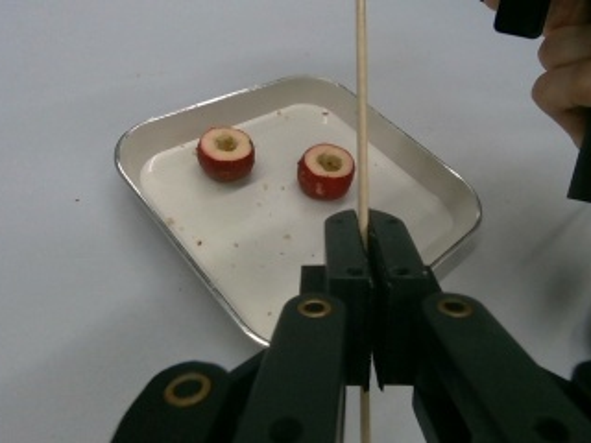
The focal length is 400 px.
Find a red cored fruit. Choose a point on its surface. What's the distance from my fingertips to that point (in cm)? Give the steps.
Where the fingertips would meet: at (354, 248), depth ≈ 11.4 cm
Red cored fruit: at (325, 165), depth ≈ 21.5 cm
Ahead = object depth - fingertip depth = 21.5 - 11.4 = 10.1 cm
Right of the fingertips ≈ -0.6 cm
Down from the fingertips ≈ -3.8 cm
Distance = √(ahead² + right² + down²) = √(10.1² + (-0.6)² + (-3.8)²) = 10.8 cm
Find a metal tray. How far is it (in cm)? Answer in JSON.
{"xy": [242, 226], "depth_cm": 19.6}
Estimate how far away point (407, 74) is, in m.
0.332
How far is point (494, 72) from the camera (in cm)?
36.5
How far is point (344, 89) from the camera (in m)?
0.262
